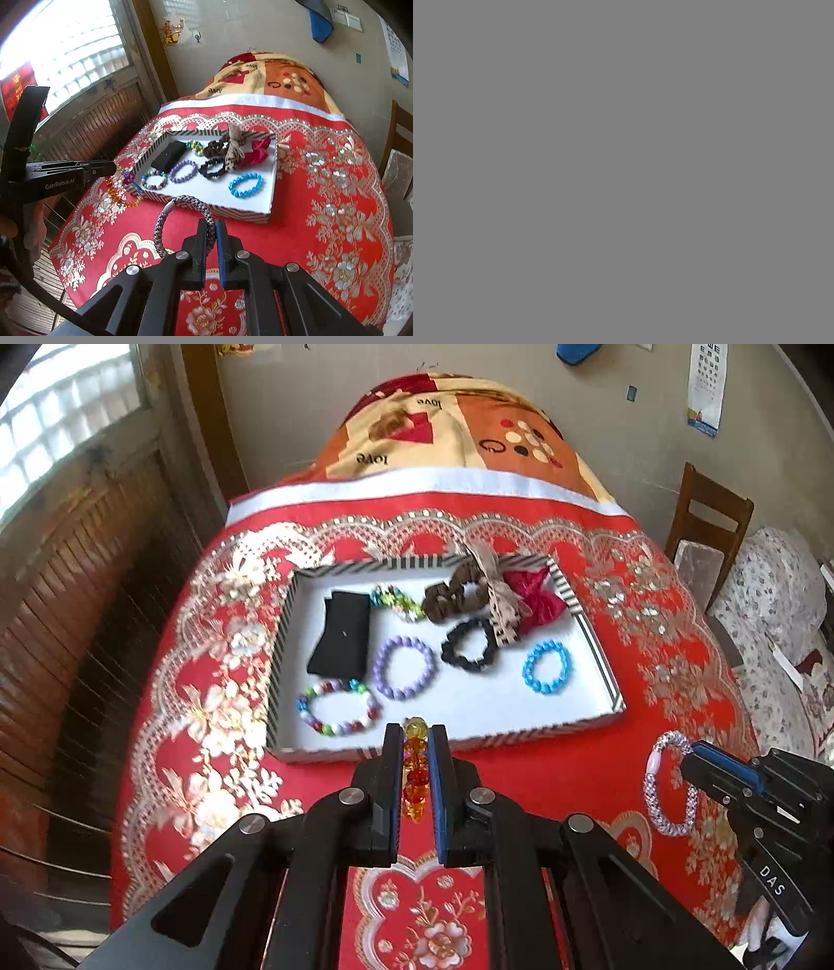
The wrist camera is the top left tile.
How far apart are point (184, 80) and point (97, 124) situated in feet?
1.870

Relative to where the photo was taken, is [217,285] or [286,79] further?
[286,79]

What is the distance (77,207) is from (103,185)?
0.130m

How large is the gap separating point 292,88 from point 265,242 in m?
0.510

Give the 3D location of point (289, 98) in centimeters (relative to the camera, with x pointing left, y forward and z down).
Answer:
(-25.9, 40.9, -27.1)

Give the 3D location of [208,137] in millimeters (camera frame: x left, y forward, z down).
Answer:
(-3, 440, -131)

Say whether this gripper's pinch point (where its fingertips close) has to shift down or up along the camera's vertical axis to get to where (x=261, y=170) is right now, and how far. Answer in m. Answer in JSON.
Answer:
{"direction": "up", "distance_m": 0.064}

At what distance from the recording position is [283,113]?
1.333ft

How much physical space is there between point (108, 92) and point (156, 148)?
0.422 meters

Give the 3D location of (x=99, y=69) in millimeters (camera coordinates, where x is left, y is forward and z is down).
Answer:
(475, 439, -500)

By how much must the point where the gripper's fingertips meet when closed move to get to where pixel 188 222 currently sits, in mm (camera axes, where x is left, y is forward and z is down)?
(36, 157, 36)

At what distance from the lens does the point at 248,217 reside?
24.8 cm

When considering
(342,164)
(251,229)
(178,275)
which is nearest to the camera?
(178,275)

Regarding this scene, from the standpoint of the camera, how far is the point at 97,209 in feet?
1.193

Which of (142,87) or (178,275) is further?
(142,87)

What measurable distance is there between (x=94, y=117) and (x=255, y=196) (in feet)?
2.225

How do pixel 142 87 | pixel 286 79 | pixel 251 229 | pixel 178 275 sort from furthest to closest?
pixel 142 87, pixel 286 79, pixel 251 229, pixel 178 275

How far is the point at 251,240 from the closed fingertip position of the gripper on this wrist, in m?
0.142

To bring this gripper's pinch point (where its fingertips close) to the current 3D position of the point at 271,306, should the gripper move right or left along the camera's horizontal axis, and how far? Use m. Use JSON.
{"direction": "right", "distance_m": 0.023}

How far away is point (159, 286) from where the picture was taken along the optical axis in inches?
2.19

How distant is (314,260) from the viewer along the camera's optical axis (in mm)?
186

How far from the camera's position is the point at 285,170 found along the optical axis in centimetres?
32.2

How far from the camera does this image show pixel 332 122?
35.5cm

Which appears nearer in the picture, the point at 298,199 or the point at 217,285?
the point at 217,285

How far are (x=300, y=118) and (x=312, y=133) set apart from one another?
0.060 meters

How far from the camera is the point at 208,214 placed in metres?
0.124

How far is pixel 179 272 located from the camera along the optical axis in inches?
2.76
